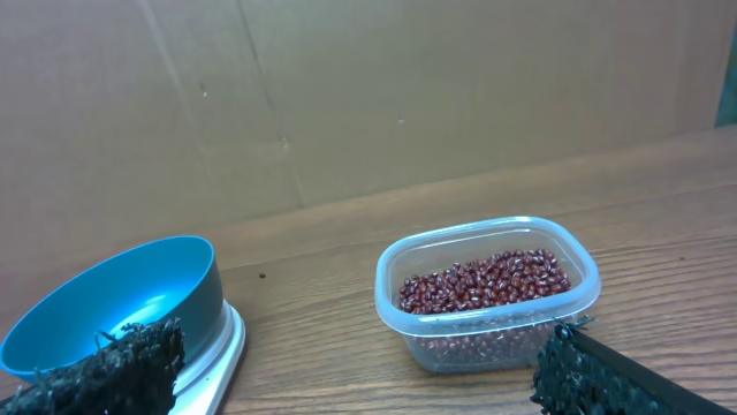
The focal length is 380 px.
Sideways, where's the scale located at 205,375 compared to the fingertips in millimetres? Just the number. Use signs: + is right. -136
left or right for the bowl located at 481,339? right
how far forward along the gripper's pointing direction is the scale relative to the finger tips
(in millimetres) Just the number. 153
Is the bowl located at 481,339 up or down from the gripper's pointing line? down
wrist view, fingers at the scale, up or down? down
